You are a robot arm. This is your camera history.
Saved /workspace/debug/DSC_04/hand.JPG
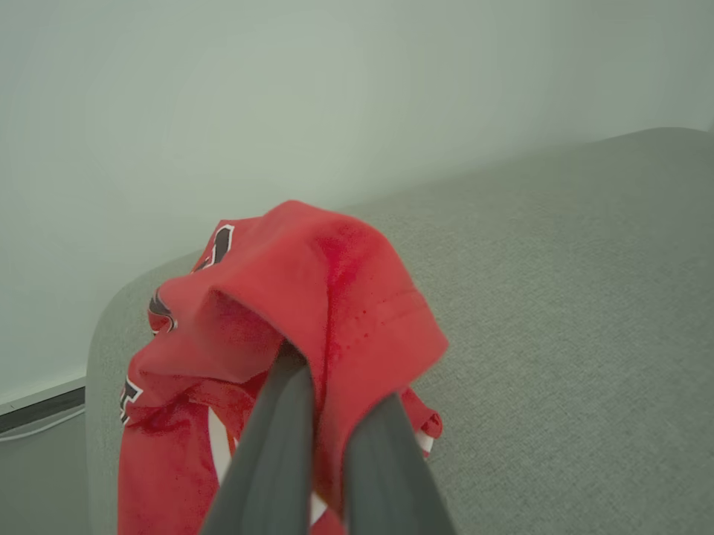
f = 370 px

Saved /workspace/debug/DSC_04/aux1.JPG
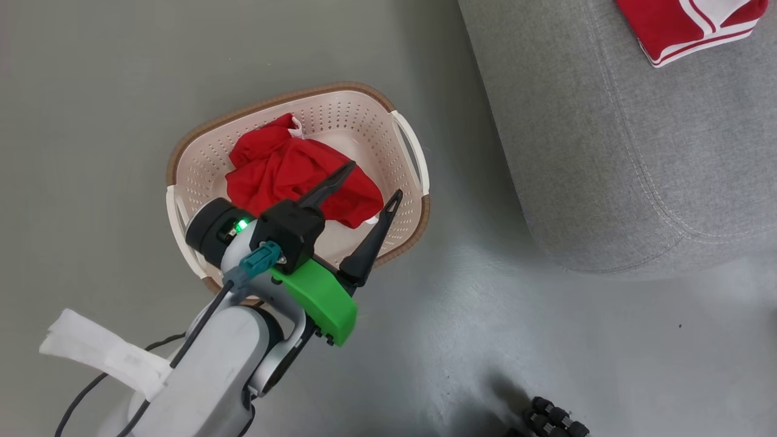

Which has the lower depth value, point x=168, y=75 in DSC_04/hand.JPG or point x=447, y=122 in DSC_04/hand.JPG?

Point x=168, y=75 in DSC_04/hand.JPG

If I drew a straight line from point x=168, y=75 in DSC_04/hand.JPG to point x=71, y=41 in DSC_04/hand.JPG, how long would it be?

82 millimetres

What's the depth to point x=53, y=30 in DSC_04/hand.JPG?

270 millimetres

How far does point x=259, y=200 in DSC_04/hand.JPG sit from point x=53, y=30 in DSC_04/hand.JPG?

259 millimetres

